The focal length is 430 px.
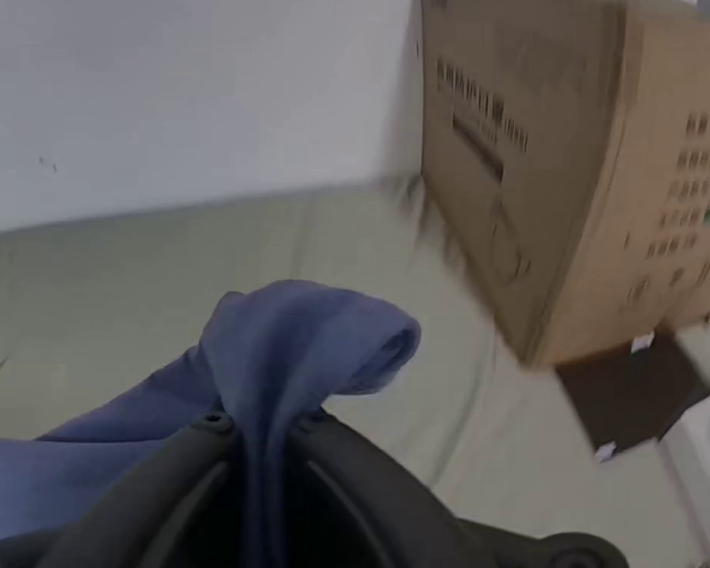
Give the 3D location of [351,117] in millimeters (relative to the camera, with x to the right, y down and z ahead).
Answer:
(1, -382, 950)

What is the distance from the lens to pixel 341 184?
1050 millimetres

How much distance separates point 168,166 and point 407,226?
0.579m

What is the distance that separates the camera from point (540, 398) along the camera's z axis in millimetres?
600

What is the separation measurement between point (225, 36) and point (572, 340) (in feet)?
2.808

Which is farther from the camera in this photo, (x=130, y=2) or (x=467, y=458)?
(x=130, y=2)

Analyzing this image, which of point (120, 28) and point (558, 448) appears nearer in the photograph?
point (558, 448)

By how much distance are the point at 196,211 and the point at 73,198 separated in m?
0.347

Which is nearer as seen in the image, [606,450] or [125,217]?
[606,450]

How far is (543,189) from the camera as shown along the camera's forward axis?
1.771ft

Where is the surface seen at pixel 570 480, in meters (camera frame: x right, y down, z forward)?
(0.291, 0.261, 0.501)

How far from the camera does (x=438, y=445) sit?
0.553m

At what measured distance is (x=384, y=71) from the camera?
89.0cm

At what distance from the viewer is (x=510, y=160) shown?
0.617 metres

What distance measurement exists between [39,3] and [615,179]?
1.077m

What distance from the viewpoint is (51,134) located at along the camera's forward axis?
31.77 inches

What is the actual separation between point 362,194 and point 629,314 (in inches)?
25.25

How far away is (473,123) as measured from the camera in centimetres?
71.9

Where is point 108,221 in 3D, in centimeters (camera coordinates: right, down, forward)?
(-61.8, -14.6, 95.5)

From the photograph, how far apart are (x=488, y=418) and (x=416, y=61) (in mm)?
748

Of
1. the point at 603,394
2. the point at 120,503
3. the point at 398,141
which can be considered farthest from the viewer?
the point at 398,141

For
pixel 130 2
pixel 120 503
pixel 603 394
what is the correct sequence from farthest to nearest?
pixel 130 2
pixel 603 394
pixel 120 503

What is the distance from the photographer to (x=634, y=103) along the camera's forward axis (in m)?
0.365
